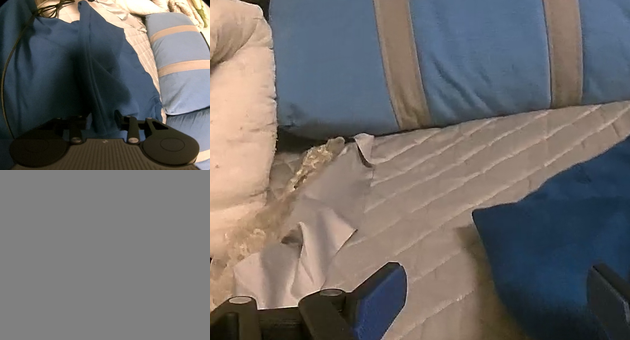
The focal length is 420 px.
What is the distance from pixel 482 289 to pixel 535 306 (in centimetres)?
6.0

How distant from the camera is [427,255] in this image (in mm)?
332

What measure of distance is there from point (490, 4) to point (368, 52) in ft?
0.52

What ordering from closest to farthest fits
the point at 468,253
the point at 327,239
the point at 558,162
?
the point at 468,253 → the point at 327,239 → the point at 558,162

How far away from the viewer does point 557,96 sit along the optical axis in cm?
49.8

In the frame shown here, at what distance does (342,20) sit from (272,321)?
18.21 inches

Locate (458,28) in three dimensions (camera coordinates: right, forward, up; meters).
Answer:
(0.042, 0.475, 0.170)

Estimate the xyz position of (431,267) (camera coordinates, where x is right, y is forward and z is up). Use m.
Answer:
(0.008, 0.318, -0.076)

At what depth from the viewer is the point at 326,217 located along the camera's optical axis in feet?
1.26

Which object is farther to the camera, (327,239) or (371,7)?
(371,7)

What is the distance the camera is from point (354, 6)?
48.9cm

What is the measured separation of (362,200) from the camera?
44.3cm

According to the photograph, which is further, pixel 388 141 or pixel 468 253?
pixel 388 141

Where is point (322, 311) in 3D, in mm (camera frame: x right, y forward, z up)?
(-25, 94, -34)

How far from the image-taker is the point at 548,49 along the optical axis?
465 mm

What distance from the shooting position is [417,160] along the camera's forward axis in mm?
497

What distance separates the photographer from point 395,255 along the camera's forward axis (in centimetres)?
34.8

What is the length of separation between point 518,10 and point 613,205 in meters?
0.29

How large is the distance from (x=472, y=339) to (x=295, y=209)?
223mm

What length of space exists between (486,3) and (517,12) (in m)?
0.04

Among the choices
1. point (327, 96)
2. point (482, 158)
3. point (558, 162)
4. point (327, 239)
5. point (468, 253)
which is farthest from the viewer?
point (327, 96)

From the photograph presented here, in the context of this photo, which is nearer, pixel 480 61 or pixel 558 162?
pixel 558 162

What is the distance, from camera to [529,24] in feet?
1.51
